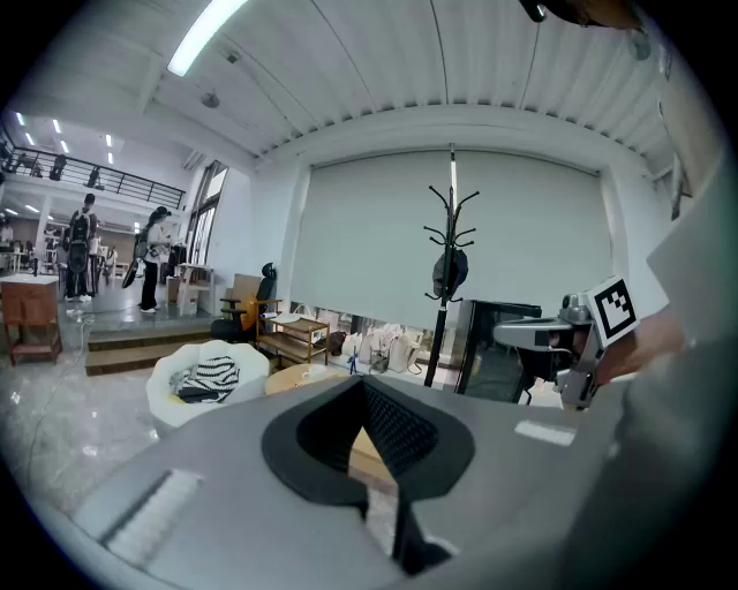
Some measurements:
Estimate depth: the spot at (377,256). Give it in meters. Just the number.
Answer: 1.662
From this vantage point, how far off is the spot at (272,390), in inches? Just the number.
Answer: 30.4
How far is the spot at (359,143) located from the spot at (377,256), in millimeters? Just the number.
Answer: 1370
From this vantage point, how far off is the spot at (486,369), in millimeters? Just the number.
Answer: 780
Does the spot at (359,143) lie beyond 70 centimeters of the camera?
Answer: yes
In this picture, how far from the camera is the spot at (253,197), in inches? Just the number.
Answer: 86.5
